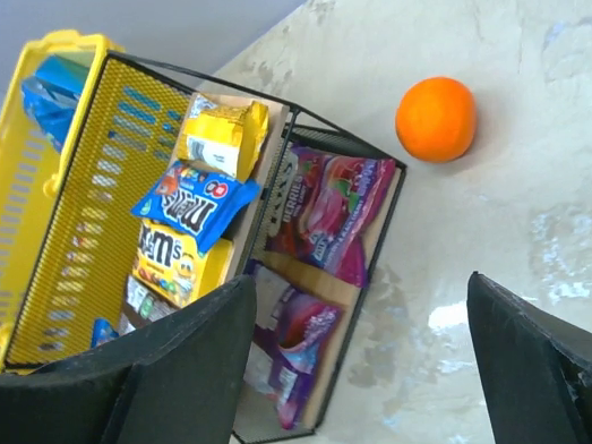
Input: Taking x to grow rightward, would the offset dx = x_centre - x_object for the orange at (x=436, y=119) be positive or negative?
Output: negative
Input: Which sideways nudge to the yellow packet at (x=222, y=136) is the risky one with the orange at (x=436, y=119) nearby, left or right from the camera's view?
Output: right
